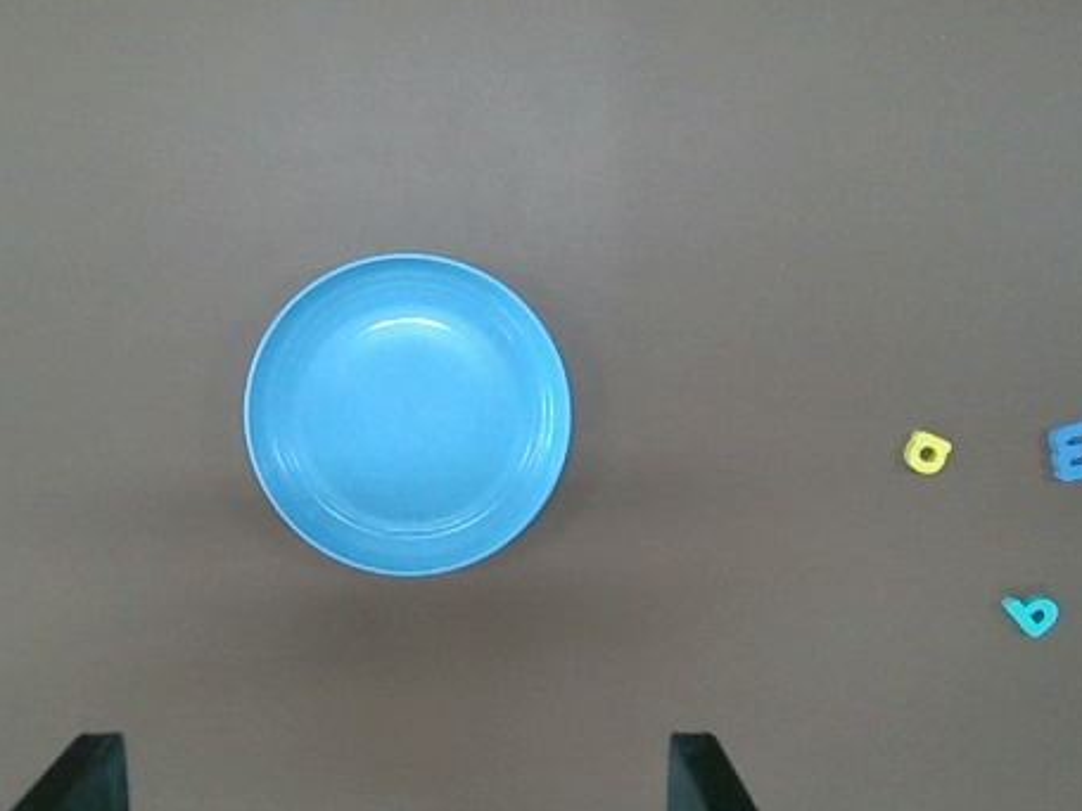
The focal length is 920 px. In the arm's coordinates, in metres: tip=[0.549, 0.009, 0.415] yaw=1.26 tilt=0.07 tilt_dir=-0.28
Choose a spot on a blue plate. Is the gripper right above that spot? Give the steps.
Blue plate: pixel (406, 390)
Spot straight below the gripper: (440, 400)
Offset right in the picture ≈ -0.020 m
Offset up in the picture ≈ 0.007 m
Picture right, in the arm's axes = (cos(yaw), sin(yaw)) = (cos(1.26), sin(1.26)) = (0.306, 0.952)
Picture up, in the arm's axes = (-sin(yaw), cos(yaw)) = (-0.952, 0.306)
Move = offset right · picture right + offset up · picture up = -0.020 · (0.306, 0.952) + 0.007 · (-0.952, 0.306) = (-0.013, -0.017) m
Target = tip + move = (0.549, 0.009) + (-0.013, -0.017) = (0.536, -0.008) m
Length of the move = √((-0.013)² + (-0.017)²) = 0.021 m
Lined up (within 0.02 m)? 0.021 ≥ 0.02, so no
